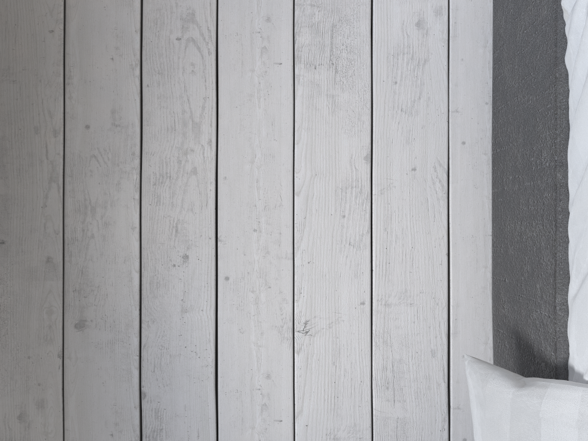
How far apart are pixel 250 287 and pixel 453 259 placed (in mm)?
460

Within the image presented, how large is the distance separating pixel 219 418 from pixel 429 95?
0.87m

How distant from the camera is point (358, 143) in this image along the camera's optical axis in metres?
1.14

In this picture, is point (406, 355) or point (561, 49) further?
point (406, 355)

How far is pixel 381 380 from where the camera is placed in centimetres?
114

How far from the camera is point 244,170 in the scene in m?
1.14

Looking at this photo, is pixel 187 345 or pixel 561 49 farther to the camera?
pixel 187 345

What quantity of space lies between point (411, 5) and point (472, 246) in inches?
22.0

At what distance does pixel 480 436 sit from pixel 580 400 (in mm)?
192

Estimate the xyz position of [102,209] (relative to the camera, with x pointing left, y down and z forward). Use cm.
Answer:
(43, -2, 114)

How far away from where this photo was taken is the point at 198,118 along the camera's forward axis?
1146mm

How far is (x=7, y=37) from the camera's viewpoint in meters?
1.15

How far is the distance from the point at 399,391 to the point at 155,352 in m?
0.56

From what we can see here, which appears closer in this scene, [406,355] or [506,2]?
[506,2]

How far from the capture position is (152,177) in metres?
1.14

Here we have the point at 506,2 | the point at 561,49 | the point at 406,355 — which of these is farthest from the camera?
the point at 406,355

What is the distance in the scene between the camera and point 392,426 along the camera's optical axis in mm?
1142

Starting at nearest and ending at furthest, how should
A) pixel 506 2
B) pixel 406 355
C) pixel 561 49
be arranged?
1. pixel 561 49
2. pixel 506 2
3. pixel 406 355

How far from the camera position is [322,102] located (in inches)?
45.1

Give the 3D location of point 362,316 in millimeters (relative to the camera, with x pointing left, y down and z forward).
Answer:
(-154, 220, 1143)

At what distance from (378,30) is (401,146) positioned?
0.27 metres

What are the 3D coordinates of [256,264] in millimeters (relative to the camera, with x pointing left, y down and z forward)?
(83, 103, 1142)

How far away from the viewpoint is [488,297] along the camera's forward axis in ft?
3.75
